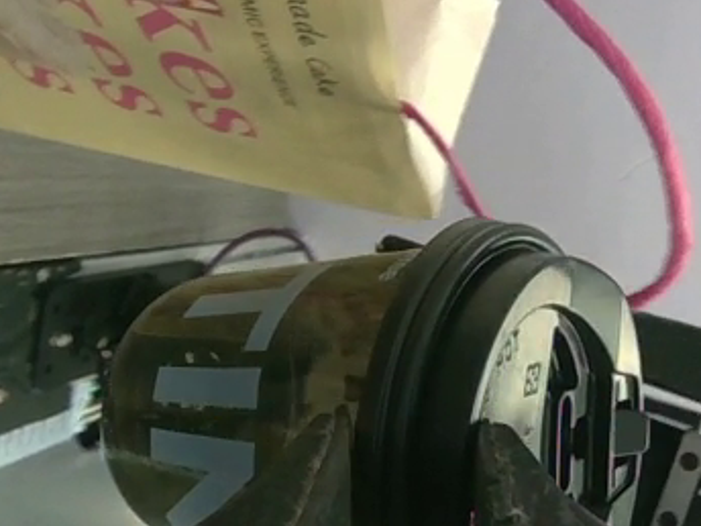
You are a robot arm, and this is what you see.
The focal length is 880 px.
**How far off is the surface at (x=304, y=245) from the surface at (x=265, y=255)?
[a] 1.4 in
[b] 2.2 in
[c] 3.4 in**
c

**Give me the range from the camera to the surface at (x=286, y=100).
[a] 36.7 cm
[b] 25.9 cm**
b

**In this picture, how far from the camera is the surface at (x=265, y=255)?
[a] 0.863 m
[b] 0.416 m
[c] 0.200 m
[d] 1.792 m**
a

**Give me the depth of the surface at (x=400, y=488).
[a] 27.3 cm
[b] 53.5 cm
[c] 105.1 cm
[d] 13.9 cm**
d

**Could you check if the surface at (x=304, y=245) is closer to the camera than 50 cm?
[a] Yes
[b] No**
b

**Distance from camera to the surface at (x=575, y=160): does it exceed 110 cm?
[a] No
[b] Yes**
a

